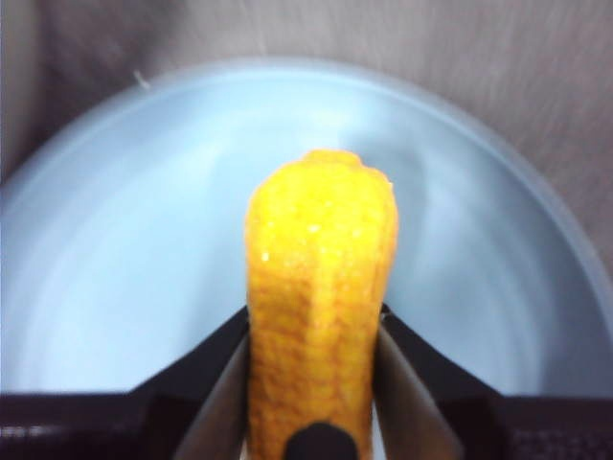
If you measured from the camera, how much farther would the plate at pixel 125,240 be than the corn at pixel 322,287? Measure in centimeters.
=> approximately 6 centimeters
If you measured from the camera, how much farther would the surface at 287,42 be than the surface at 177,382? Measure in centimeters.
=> approximately 9 centimeters
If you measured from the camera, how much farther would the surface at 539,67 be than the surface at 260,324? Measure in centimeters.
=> approximately 6 centimeters
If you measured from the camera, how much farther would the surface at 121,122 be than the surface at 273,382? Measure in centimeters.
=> approximately 5 centimeters
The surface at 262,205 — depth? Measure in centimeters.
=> approximately 11 centimeters
